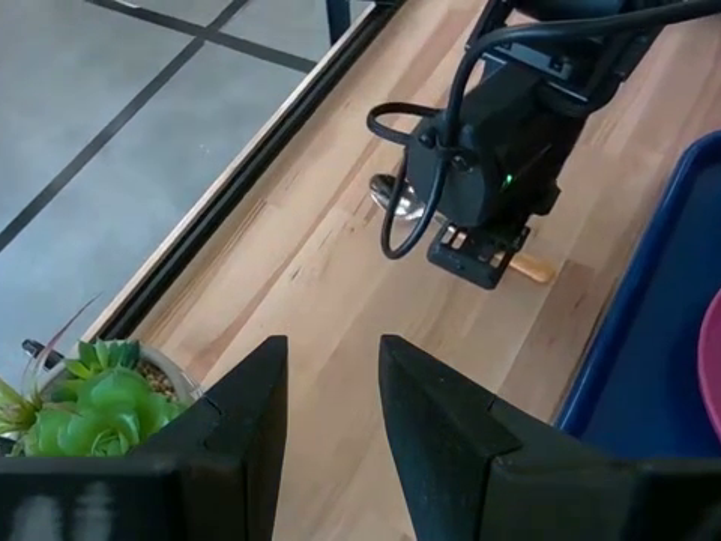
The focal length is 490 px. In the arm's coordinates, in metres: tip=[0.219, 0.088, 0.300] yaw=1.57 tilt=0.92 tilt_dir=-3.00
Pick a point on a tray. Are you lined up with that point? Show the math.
Tray: pixel (633, 411)
Spot straight below the gripper: (387, 514)
Gap right in the image ≈ 0.195 m
Gap up in the image ≈ 0.066 m
Image right, in the arm's axes = (cos(yaw), sin(yaw)) = (cos(1.57), sin(1.57)) = (0.001, 1.000)
Image up, in the arm's axes = (-sin(yaw), cos(yaw)) = (-1.000, 0.001)
Move = gap right × image right + gap up × image up = 0.195 × (0.001, 1.000) + 0.066 × (-1.000, 0.001) = (-0.066, 0.195) m
Goal = tip + move = (0.219, 0.088) + (-0.066, 0.195) = (0.153, 0.283) m
Distance to move = √((-0.066)² + 0.195²) = 0.206 m
Lined up (within 0.02 m)? 0.206 ≥ 0.02, so no
